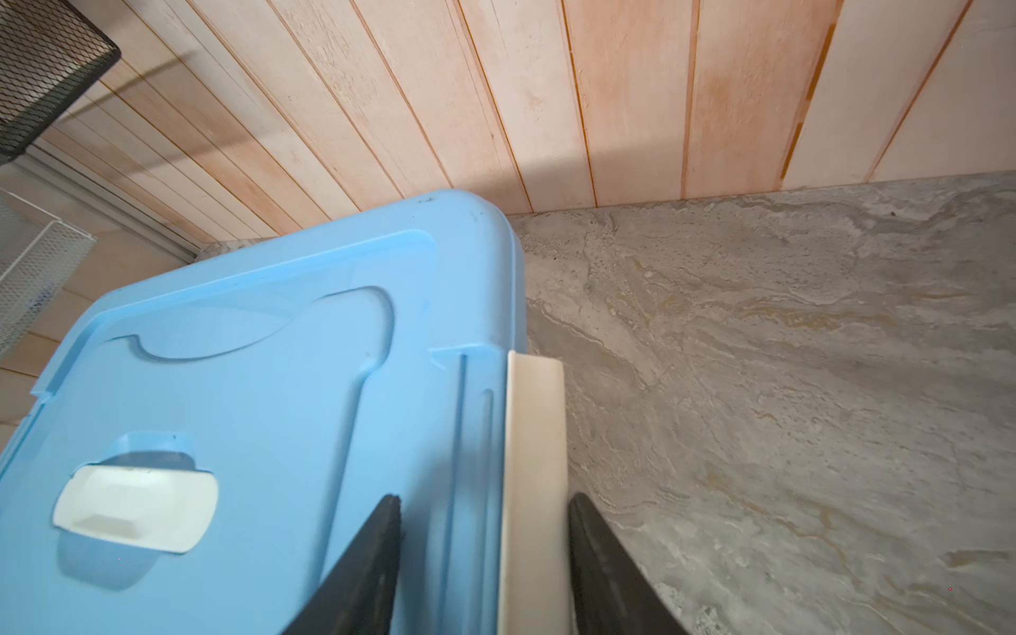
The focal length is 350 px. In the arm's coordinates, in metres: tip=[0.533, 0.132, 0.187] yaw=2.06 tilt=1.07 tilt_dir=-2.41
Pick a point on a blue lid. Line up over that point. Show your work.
Blue lid: pixel (298, 366)
Spot straight below the gripper: (479, 513)
Error right in the image ≈ -0.073 m
Error up in the image ≈ 0.049 m
Image right, in the arm's axes = (cos(yaw), sin(yaw)) = (cos(2.06), sin(2.06)) = (-0.470, 0.883)
Image up, in the arm's axes = (-sin(yaw), cos(yaw)) = (-0.883, -0.470)
Move = error right × image right + error up × image up = -0.073 × (-0.470, 0.883) + 0.049 × (-0.883, -0.470) = (-0.009, -0.087) m
Target = tip + move = (0.533, 0.132) + (-0.009, -0.087) = (0.524, 0.045) m
Length of the move = √((-0.009)² + (-0.087)²) = 0.087 m
Already lined up (within 0.02 m)? 0.087 ≥ 0.02, so no
